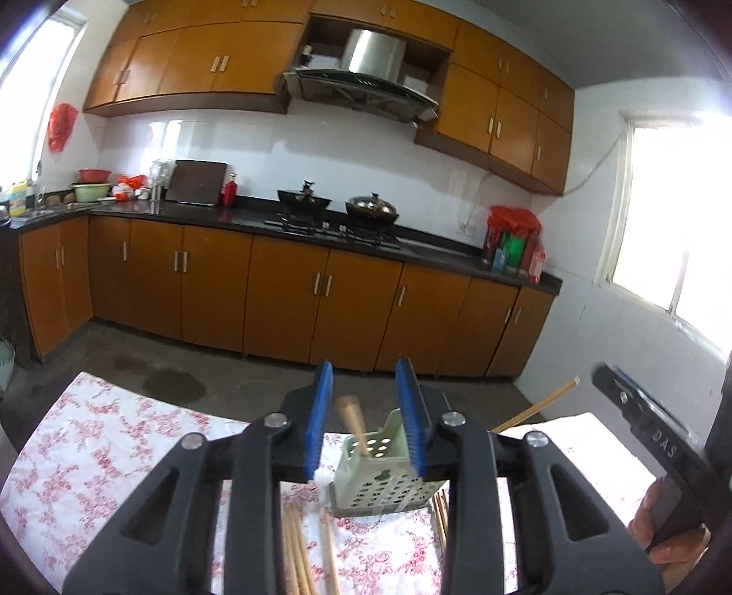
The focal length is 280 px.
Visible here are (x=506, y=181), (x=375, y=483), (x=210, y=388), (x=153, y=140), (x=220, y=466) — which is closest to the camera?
(x=220, y=466)

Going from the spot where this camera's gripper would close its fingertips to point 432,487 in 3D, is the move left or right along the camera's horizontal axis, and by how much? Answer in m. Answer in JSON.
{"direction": "right", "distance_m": 0.079}

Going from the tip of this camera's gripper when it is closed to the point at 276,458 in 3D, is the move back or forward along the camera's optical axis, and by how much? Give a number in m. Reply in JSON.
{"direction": "back", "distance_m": 0.072}

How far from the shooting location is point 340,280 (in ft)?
4.349

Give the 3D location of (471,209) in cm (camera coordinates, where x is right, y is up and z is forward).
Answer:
(77.2, 63.9, 185.4)

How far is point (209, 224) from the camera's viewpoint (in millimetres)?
1127

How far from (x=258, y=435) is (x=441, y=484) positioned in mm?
299

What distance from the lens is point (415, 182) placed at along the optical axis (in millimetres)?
1735

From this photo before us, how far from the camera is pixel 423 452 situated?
2.58 inches

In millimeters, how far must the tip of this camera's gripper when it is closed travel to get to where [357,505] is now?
231

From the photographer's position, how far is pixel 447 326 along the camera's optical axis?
151.0 centimetres

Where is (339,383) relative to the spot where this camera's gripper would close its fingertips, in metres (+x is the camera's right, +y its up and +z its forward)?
(-0.133, -0.419, 1.319)

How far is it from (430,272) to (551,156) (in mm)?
1270

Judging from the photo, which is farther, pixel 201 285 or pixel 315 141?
pixel 315 141

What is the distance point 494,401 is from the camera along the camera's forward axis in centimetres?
157.7

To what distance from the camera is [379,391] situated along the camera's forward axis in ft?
4.797

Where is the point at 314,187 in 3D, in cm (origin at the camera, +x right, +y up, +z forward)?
(-31.4, 69.7, 165.0)

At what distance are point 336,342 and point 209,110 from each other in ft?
5.615

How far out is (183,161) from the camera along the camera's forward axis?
1391 mm

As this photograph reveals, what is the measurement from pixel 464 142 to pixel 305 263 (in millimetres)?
1111

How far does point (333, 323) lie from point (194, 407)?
79.1 cm

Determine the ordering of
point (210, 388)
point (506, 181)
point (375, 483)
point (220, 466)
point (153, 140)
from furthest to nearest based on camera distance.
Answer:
point (506, 181) > point (153, 140) > point (210, 388) > point (375, 483) > point (220, 466)

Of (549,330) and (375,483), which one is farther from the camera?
(549,330)

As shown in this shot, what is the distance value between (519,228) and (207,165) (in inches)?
83.22

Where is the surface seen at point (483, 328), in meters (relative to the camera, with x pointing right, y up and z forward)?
(0.708, -0.176, 1.556)

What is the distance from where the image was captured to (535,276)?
5.146ft
